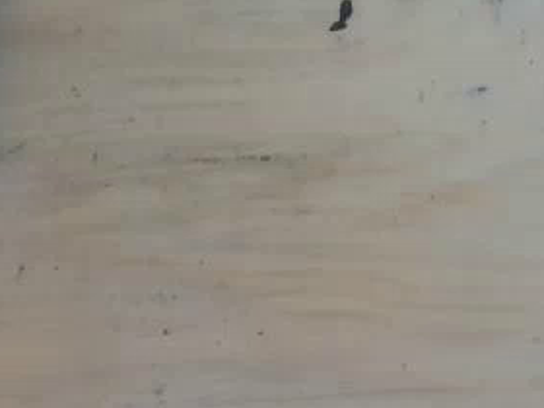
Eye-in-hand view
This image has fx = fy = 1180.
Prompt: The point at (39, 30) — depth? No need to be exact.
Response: 39 centimeters.

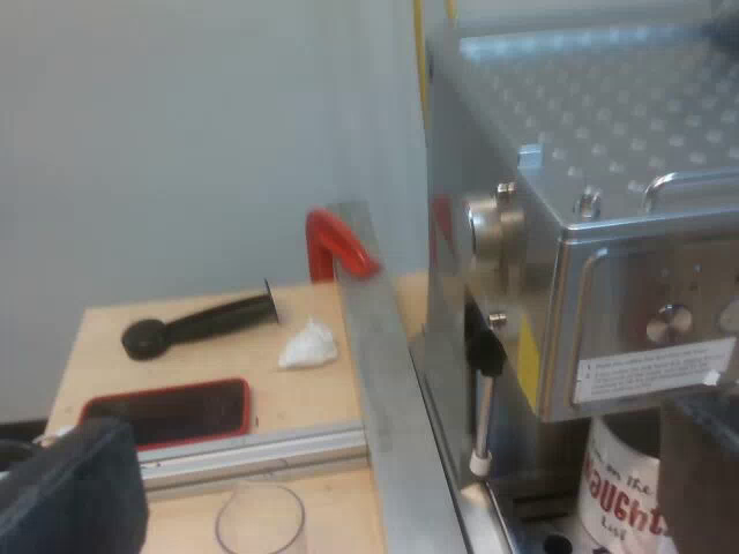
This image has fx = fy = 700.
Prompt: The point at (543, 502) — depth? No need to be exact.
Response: 48 centimeters.

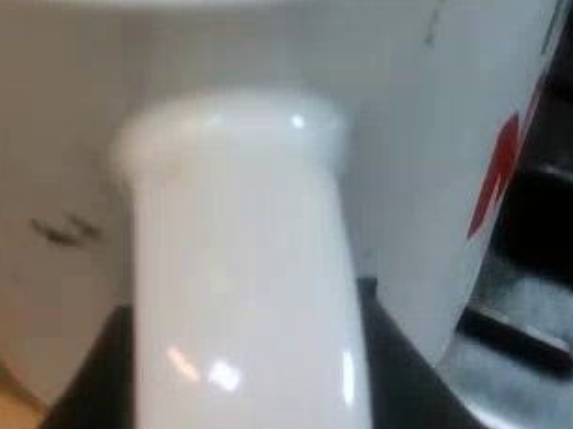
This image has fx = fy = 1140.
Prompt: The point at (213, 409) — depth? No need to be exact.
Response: 8 centimeters.

